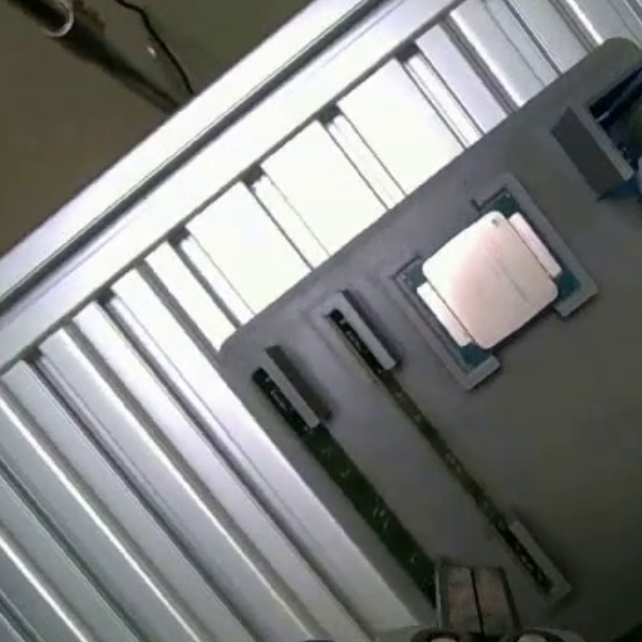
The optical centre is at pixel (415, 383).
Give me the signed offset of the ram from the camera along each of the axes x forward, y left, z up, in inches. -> (11.5, -0.6, -1.2)
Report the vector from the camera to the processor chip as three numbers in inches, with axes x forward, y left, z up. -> (10.7, -1.0, 1.6)
